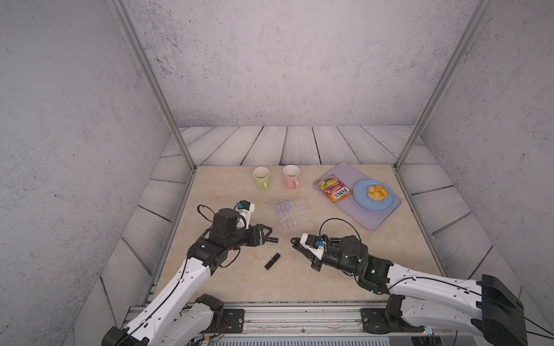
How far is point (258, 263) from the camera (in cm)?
88.3
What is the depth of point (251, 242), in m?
0.687
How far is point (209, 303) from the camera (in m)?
0.650
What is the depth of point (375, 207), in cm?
102.7
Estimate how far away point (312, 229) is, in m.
0.972
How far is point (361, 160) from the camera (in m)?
1.249
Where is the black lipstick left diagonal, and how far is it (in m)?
(267, 266), 0.863 m
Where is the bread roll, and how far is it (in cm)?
(377, 193), 105.8 cm
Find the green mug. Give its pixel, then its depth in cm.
(261, 174), 108.3 cm
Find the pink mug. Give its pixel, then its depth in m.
(291, 172), 1.080 m
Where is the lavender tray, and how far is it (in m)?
(351, 176), 1.187 m
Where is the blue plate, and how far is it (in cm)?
(360, 193), 108.8 cm
